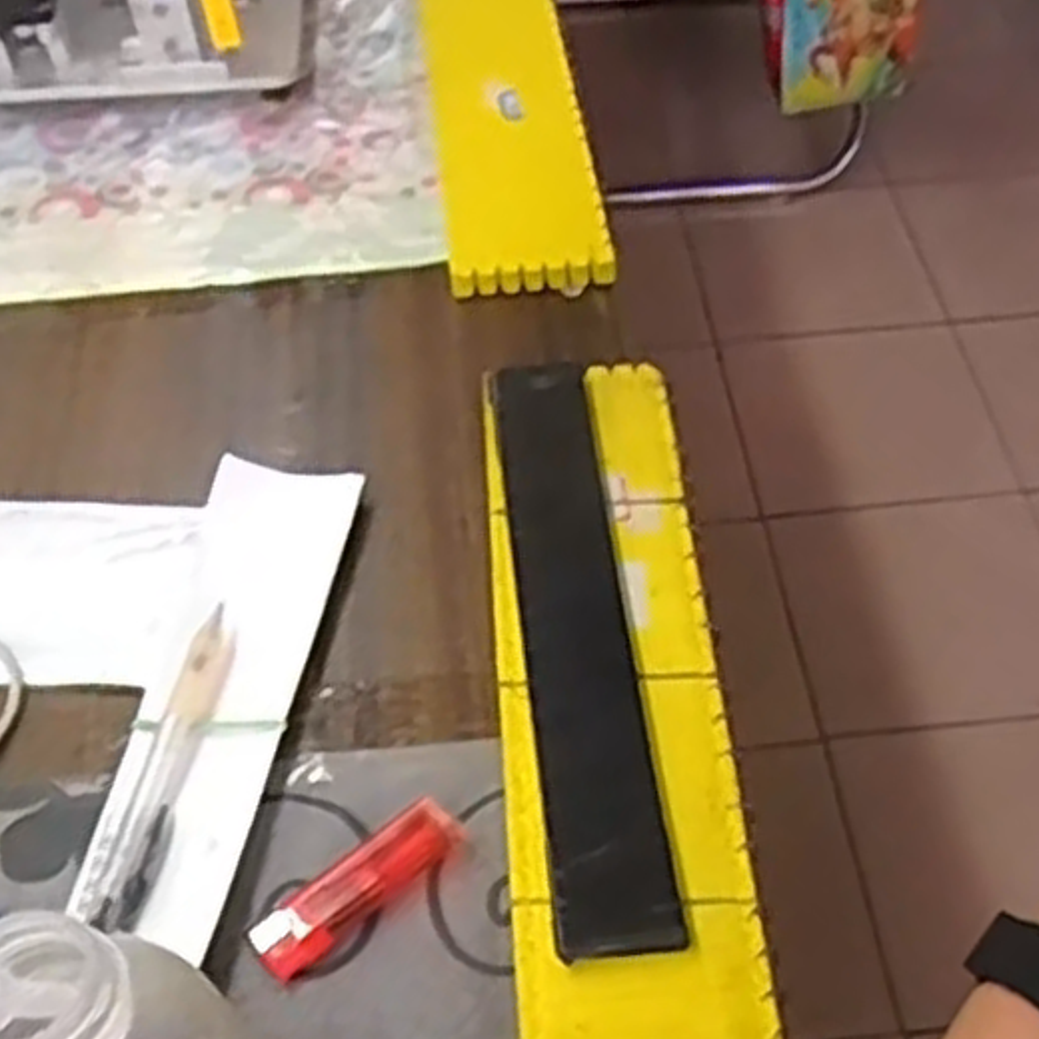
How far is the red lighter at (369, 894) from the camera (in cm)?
43.7
